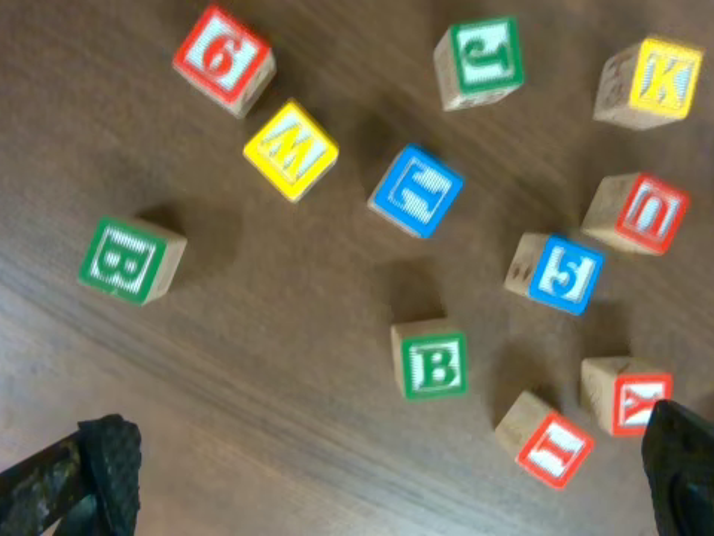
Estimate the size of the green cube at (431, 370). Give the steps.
Actual size ≈ 3.5 cm
Opposite edges: (426, 322), (434, 397)
Apparent size = √((434 − 426)² + (397 − 322)²) = 75 px
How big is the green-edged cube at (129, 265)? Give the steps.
Actual size ≈ 3.4 cm
Opposite edges: (117, 297), (146, 223)
Apparent size = √((146 − 117)² + (297 − 223)²) = 79 px
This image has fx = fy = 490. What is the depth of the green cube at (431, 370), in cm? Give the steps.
Depth = focal length × actual size / apparent size = 490 × 3.5 / 75 = 22.9 cm
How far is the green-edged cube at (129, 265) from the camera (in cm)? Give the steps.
Depth = focal length × actual size / apparent size = 490 × 3.4 / 79 = 21.1 cm
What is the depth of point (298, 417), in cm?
24.9
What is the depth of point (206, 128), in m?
0.230
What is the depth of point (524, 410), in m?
0.250
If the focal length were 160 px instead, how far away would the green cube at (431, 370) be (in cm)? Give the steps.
Depth = focal length × actual size / apparent size = 160 × 3.5 / 75 = 7.5 cm
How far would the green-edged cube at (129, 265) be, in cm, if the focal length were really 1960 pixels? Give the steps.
Depth = focal length × actual size / apparent size = 1960 × 3.4 / 79 = 84.4 cm
